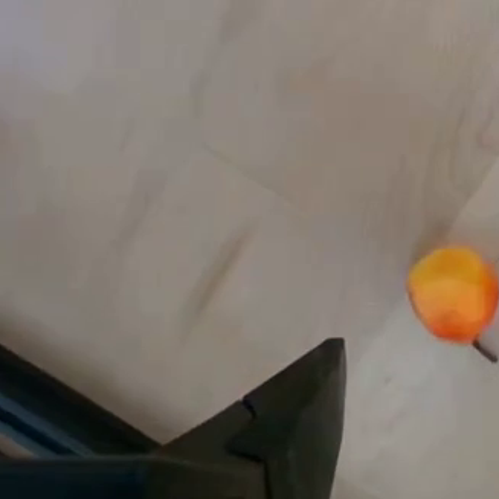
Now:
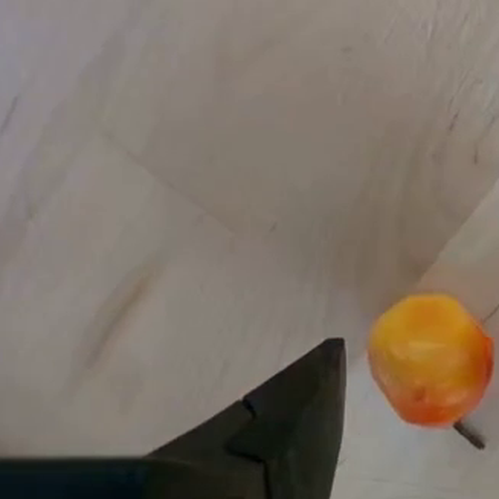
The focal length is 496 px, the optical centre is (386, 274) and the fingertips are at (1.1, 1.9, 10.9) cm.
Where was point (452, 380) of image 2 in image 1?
[470, 307]
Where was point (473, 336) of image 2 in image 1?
[485, 277]
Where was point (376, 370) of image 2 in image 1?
[414, 303]
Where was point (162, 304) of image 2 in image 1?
[249, 267]
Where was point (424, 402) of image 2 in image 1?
[450, 322]
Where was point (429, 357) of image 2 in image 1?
[453, 292]
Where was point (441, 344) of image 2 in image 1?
[462, 283]
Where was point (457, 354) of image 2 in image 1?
[473, 290]
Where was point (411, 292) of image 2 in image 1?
[437, 245]
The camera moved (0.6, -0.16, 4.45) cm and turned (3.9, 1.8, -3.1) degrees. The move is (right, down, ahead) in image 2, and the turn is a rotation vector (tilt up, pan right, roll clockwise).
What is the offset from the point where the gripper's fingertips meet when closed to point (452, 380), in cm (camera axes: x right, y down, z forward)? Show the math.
In image 1: (470, 307)
Lens distortion: small
Corrected for the turn = (470, 307) rotated by (-3.9, -1.8, 3.1) degrees = (452, 345)
Parallax in y = 345 - 380 = -35 px
Pixels from centre = 345 - 274 = 71 px
Depth = (focal length * move down - pixels from centre * move ahead) / parallax = (496 * (-0.16) - 71 * 4.45) / (-35) = (-79.36 - 315.95) / (-35) = -395.31 / (-35) = 11.3 cm
Right of the camera = (x - centre x) * depth / focal length = (452 - 386) * 11.3 / 496 = 1.5 cm
Down from the camera = (y - centre y) * depth / focal length = (380 - 274) * 11.3 / 496 = 2.4 cm
From the fingertips = (right, down, depth) - fingertips = (1.5, 2.4, 11.3) - (1.1, 1.9, 10.9) = (0.4, 0.5, 0.4) cm
Would the fingertips close on that exact spot? yes
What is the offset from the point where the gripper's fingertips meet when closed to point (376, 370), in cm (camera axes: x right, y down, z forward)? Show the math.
In image 1: (414, 303)
Lens distortion: small
Corrected for the turn = (414, 303) rotated by (-3.9, -1.8, 3.1) degrees = (396, 338)
Parallax in y = 338 - 370 = -32 px
Pixels from centre = 338 - 274 = 64 px
Depth = (focal length * move down - pixels from centre * move ahead) / parallax = (496 * (-0.16) - 64 * 4.45) / (-32) = (-79.36 - 284.8) / (-32) = -364.16 / (-32) = 11.4 cm
Right of the camera = (x - centre x) * depth / focal length = (376 - 386) * 11.4 / 496 = -0.2 cm
Down from the camera = (y - centre y) * depth / focal length = (370 - 274) * 11.4 / 496 = 2.2 cm
From the fingertips = (right, down, depth) - fingertips = (-0.2, 2.2, 11.4) - (1.1, 1.9, 10.9) = (-1.3, 0.3, 0.5) cm
Would the fingertips close on that exact spot? yes
